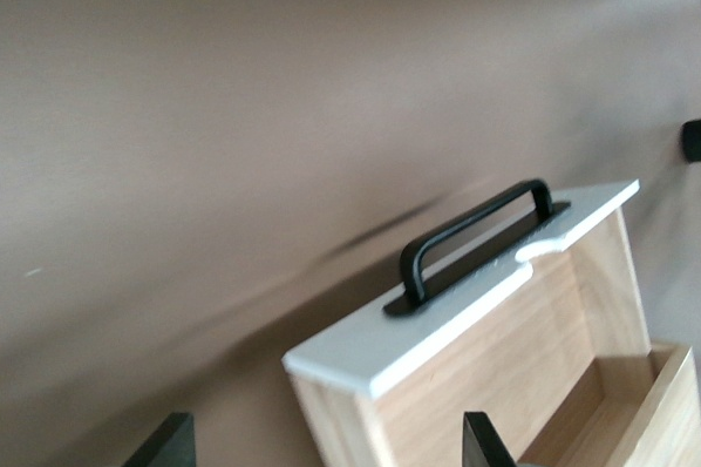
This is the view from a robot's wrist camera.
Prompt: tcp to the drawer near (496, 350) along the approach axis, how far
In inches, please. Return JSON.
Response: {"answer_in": 8.2}

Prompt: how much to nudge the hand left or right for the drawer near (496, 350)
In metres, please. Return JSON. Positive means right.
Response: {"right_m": 0.124}

